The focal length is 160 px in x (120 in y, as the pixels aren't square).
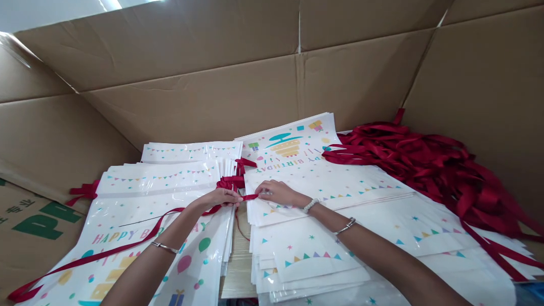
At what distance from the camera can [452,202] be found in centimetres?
39.2

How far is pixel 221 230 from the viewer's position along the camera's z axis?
0.38 m

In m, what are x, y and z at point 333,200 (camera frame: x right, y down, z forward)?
(0.154, 0.161, 0.400)

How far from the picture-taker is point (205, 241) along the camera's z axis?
351mm

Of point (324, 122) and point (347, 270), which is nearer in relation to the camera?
point (347, 270)

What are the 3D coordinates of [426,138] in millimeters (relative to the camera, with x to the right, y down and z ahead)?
(454, -54, 509)

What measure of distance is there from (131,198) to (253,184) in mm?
405

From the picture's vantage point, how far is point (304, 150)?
2.181ft

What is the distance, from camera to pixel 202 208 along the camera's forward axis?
0.35 meters

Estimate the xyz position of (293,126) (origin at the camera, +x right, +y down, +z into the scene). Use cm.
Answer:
(8.1, -13.9, 64.6)

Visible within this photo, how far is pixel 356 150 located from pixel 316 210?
1.163 ft

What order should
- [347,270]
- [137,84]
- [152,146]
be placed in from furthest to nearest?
1. [152,146]
2. [137,84]
3. [347,270]

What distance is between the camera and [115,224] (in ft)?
1.38

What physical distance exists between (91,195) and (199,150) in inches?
14.46

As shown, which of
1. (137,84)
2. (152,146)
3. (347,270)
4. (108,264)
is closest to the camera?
(347,270)

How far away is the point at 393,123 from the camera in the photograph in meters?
0.64

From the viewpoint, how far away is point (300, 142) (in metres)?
0.68

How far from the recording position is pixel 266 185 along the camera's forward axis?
0.42 metres

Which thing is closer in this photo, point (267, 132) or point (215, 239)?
point (215, 239)

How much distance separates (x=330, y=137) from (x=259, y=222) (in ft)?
1.68

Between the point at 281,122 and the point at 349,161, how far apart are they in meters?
0.32

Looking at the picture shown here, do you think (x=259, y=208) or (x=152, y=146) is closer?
(x=259, y=208)

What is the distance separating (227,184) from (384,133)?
23.36 inches
